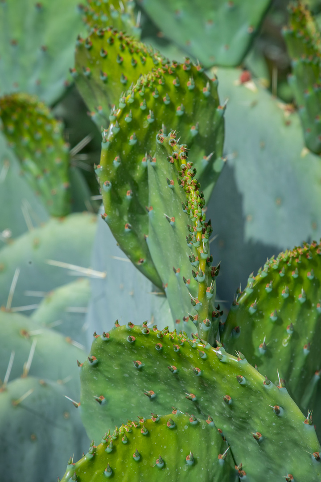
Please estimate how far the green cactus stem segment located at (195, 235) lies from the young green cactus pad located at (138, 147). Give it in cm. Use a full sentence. Between the green cactus stem segment located at (195, 235) and the young green cactus pad located at (138, 147), the distance is 12.1 cm.
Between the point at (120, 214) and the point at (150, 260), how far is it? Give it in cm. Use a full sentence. The actual distance between the point at (150, 260) and the point at (120, 214) is close to 4.9 cm.
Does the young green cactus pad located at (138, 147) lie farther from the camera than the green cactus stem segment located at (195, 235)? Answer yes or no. Yes
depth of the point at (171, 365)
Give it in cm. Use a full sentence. Along the camera's viewing axis, the point at (171, 365) is 47.8 cm out.
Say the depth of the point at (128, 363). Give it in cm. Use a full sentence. From the viewpoint of this photo, the point at (128, 363) is 49.2 cm away.
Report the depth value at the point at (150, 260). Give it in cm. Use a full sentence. From the lens, the point at (150, 260) is about 56.9 cm away.
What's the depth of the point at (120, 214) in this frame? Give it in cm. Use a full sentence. Measured from the camera, the point at (120, 214) is 54.4 cm away.
